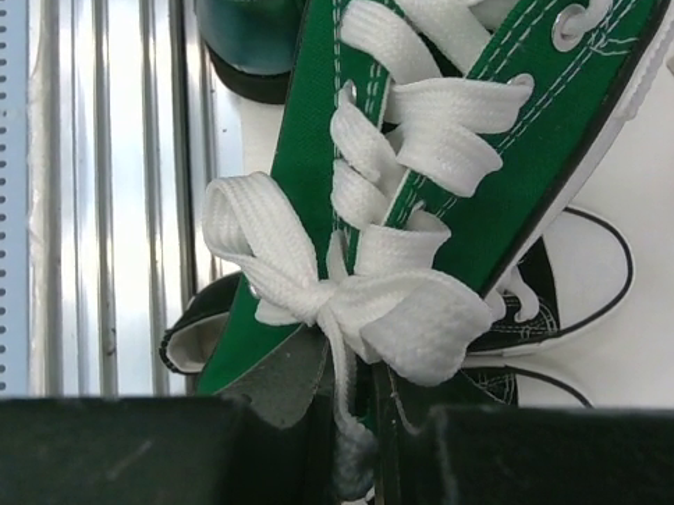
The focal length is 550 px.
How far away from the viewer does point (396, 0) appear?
109mm

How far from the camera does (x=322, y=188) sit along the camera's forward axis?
0.449 feet

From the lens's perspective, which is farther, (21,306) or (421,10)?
(21,306)

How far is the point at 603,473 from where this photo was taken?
3.1 cm

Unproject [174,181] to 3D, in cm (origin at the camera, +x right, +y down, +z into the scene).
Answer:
(-9.9, -4.4, 33.9)

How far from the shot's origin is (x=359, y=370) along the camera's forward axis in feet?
0.305

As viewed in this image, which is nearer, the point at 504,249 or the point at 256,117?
the point at 504,249

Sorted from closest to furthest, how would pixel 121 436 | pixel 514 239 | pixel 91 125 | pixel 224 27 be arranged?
pixel 121 436, pixel 514 239, pixel 224 27, pixel 91 125

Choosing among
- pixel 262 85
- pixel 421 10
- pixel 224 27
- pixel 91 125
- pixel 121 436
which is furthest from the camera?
pixel 91 125

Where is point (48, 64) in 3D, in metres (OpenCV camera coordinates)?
(-0.180, -0.118, 0.345)

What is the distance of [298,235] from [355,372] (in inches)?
1.28

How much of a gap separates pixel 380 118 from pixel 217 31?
19.7 centimetres

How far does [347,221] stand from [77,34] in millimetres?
315

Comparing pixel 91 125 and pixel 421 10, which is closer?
pixel 421 10

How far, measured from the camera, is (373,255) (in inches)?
4.31

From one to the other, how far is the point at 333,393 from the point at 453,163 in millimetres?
51

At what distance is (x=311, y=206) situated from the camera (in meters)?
0.139

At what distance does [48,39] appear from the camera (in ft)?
1.139

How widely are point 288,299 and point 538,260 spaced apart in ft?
0.688

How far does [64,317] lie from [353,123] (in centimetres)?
27.6

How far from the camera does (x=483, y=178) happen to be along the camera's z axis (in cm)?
11.9

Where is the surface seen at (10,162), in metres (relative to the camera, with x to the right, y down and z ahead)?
(-0.197, -0.055, 0.339)

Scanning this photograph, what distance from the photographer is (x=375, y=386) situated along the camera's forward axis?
0.085 m
